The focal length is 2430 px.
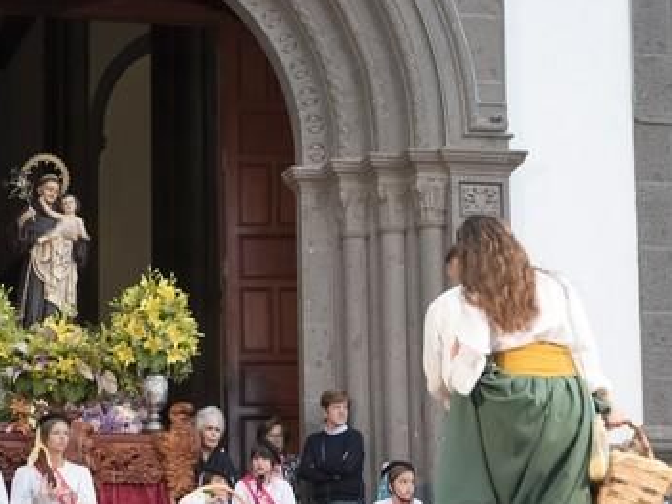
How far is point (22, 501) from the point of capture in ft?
41.3

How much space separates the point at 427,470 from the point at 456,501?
16.3 feet

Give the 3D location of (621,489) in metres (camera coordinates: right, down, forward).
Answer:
(1.05, 0.88, 8.99)

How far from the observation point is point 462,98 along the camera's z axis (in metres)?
14.4

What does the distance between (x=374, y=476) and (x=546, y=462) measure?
5352mm

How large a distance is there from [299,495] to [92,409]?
1301 millimetres

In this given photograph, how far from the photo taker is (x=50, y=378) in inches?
550

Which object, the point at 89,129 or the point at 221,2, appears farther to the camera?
the point at 89,129

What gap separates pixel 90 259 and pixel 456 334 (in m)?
13.0

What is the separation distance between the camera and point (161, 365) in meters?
14.2

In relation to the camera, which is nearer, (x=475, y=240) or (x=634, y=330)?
(x=475, y=240)

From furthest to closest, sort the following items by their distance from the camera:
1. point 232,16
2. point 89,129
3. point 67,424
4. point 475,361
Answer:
point 89,129 > point 232,16 > point 67,424 > point 475,361

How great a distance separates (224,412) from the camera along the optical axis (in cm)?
1625

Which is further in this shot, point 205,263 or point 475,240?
point 205,263

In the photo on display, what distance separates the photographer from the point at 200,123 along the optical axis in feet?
64.9

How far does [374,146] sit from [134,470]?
7.97 feet

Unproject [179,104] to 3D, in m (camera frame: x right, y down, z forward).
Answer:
(-1.30, -1.22, 20.13)

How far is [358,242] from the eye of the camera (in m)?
14.6

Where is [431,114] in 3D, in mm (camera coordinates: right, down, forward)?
(564, -813, 14387)

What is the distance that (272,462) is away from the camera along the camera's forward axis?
13.5 metres

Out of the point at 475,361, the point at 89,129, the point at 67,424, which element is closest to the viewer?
the point at 475,361

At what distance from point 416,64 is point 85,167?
300 inches

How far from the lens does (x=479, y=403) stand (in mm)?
9011
